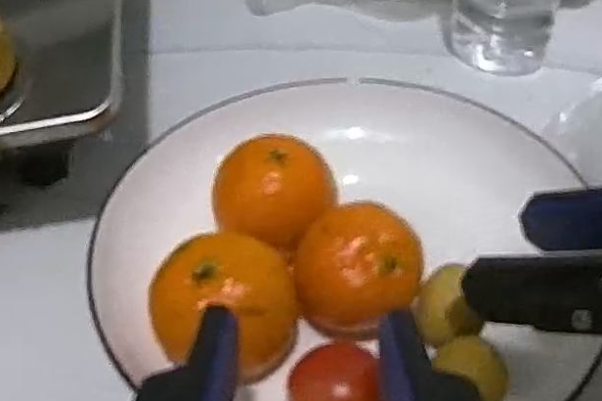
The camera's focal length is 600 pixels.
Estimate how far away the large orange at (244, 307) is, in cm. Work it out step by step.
Physical size ~ 4.2 cm
Edge pixels: (150, 282), (296, 321)
Size in the image = sqrt((296 - 150)**2 + (321 - 282)**2) = 151 px
Distance = focal length * physical size / size in the image = 600 * 4.2 / 151 = 16.7 cm
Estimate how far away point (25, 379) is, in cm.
18.3
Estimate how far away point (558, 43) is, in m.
0.358
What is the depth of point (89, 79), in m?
0.202
